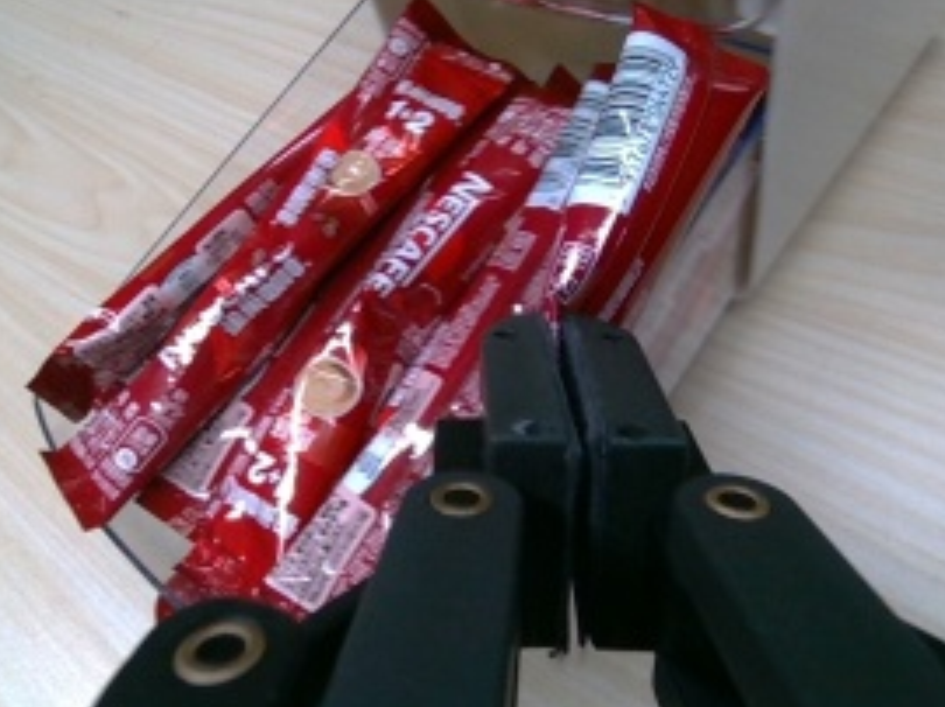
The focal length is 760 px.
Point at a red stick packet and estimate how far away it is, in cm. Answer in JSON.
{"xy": [369, 166], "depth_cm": 18.6}
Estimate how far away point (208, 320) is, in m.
0.172
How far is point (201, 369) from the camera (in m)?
0.172
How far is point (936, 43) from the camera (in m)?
0.269
